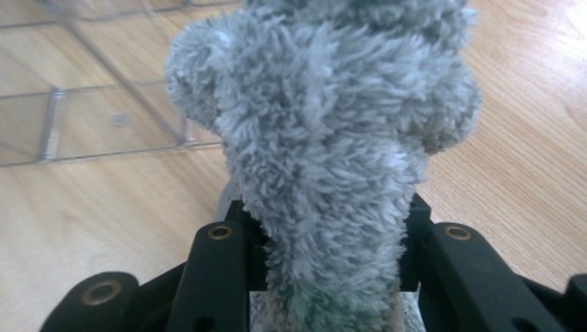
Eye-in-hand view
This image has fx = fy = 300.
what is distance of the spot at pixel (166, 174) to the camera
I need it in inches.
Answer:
6.4in
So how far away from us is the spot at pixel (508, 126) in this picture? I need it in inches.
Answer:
6.5in
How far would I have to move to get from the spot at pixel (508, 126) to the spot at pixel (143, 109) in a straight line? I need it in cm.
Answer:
20.7cm
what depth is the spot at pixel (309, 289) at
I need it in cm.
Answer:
7.3cm
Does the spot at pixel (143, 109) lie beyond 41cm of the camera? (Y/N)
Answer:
N
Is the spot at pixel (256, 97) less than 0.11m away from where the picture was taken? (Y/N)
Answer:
Y
